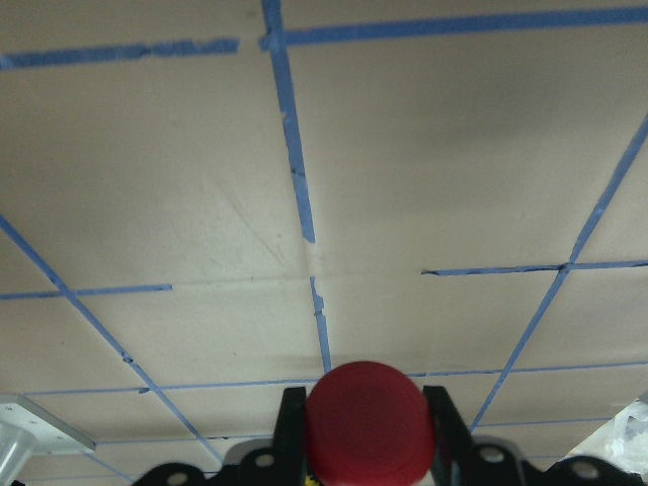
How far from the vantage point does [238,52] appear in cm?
26.5

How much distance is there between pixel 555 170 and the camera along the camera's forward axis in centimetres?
34.4

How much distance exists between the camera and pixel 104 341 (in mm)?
530

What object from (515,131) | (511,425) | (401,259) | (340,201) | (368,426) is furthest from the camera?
(511,425)

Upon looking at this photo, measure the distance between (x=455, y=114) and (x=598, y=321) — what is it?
361mm

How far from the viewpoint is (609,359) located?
2.009 ft

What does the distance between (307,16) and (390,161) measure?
0.384 ft

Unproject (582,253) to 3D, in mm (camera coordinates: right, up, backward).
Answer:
(232, -8, -426)

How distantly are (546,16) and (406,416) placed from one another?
9.17 inches

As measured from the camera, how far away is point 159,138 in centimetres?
31.0

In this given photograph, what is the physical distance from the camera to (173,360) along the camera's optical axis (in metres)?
0.576

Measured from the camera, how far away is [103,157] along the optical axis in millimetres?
322

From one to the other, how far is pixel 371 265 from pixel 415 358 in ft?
0.709

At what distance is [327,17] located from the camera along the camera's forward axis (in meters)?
0.251

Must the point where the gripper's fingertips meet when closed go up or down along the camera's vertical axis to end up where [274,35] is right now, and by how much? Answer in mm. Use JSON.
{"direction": "up", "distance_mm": 172}

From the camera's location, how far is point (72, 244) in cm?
39.3

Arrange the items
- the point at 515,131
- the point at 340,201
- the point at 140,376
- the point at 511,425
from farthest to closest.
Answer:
the point at 511,425 → the point at 140,376 → the point at 340,201 → the point at 515,131

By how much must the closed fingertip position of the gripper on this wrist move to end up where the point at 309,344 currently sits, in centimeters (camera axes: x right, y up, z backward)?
(-3.3, -6.0, -39.2)

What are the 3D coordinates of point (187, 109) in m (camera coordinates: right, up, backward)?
(-0.087, 0.084, -0.294)

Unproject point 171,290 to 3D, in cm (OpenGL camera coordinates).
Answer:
(-14.9, -4.3, -45.2)

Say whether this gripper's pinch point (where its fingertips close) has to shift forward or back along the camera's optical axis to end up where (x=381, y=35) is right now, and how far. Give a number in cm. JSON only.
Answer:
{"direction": "forward", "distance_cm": 10.0}

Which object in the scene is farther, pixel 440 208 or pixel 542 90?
pixel 440 208

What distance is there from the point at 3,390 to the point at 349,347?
1.564ft

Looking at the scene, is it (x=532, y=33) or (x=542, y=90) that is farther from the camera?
(x=542, y=90)

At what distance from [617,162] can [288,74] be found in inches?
9.64

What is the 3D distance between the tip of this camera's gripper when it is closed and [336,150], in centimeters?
20.4

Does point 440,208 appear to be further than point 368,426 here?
Yes
